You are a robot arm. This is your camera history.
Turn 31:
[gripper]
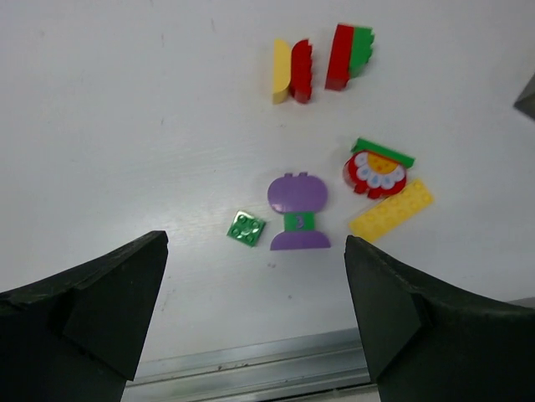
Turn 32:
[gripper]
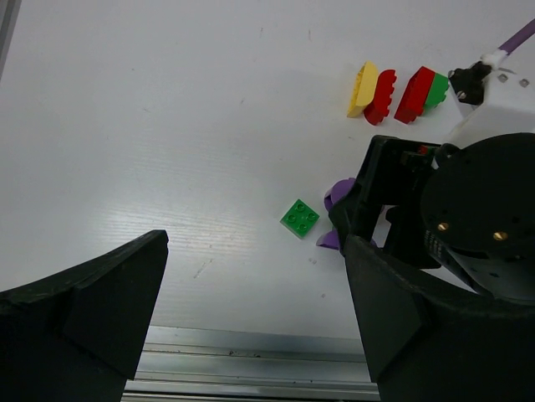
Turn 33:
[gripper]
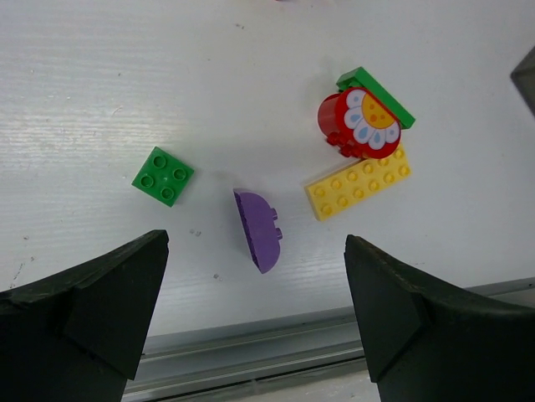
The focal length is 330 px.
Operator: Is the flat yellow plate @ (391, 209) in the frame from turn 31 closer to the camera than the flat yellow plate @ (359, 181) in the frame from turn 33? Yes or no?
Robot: No.
